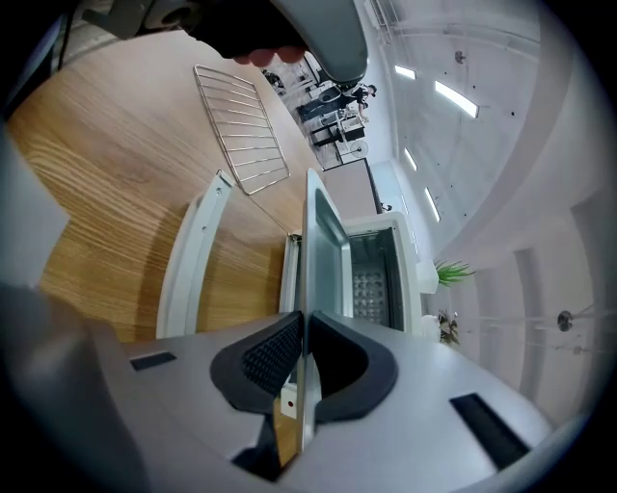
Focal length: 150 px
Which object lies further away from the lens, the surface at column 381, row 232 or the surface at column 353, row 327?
the surface at column 381, row 232
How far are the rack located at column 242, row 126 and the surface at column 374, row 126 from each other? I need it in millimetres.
5974 mm
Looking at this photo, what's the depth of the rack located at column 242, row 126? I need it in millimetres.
256 mm
